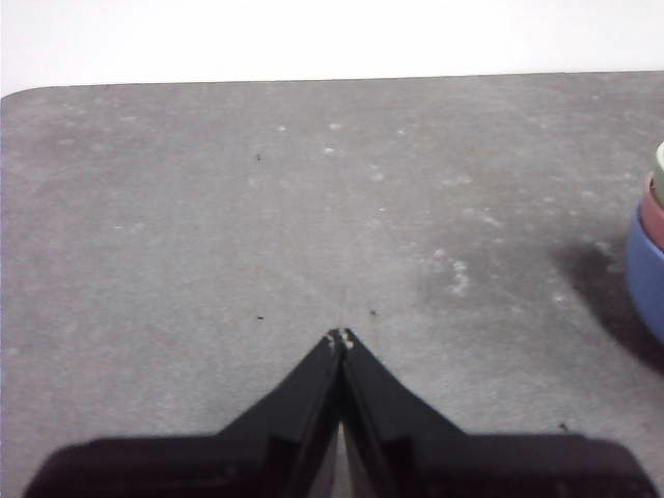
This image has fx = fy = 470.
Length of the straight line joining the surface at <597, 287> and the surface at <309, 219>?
Approximately 22.6 centimeters.
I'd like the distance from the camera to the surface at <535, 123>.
Approximately 59.7 centimeters.
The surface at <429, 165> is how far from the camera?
Approximately 49.6 centimeters.
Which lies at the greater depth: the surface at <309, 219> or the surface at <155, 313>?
The surface at <309, 219>.
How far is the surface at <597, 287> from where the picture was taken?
Approximately 33.6 centimeters.
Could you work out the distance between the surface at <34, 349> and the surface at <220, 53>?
Approximately 55.6 centimeters.
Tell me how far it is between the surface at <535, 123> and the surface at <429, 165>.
Approximately 19.6 centimeters.
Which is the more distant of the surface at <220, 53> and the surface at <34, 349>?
The surface at <220, 53>.
